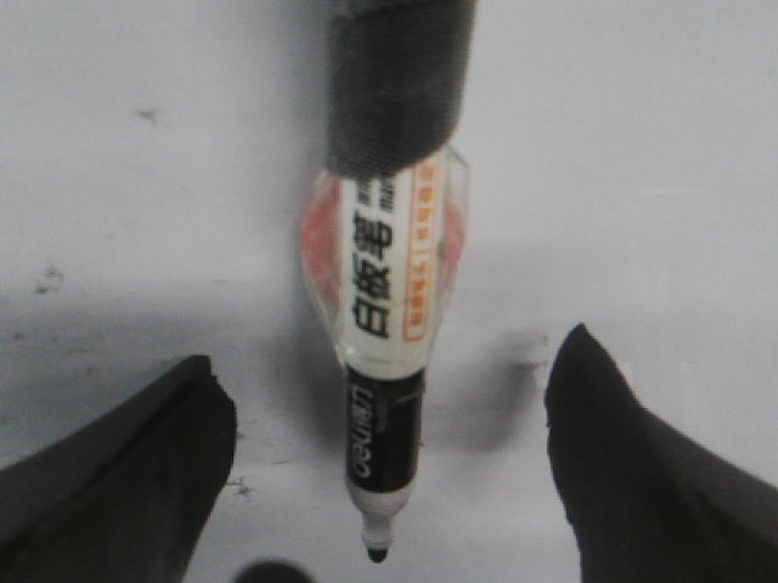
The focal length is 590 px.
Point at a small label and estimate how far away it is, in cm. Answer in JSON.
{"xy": [384, 407], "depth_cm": 10.3}
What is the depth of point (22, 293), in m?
0.117
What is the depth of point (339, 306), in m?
0.099
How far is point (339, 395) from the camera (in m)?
0.133
